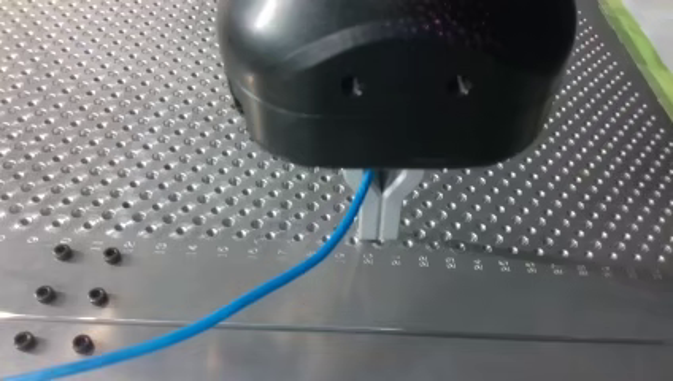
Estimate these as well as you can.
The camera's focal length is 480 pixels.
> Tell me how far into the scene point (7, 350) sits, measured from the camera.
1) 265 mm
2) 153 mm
1) 265 mm
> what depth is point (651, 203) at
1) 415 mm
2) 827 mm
1) 415 mm
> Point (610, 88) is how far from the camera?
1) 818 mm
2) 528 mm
2) 528 mm
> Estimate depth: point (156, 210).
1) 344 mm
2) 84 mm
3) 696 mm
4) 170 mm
1) 344 mm
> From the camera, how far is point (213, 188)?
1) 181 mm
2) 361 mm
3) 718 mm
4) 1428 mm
2) 361 mm
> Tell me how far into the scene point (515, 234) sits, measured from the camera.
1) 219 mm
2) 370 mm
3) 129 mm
2) 370 mm
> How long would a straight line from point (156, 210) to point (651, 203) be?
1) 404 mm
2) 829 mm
1) 404 mm
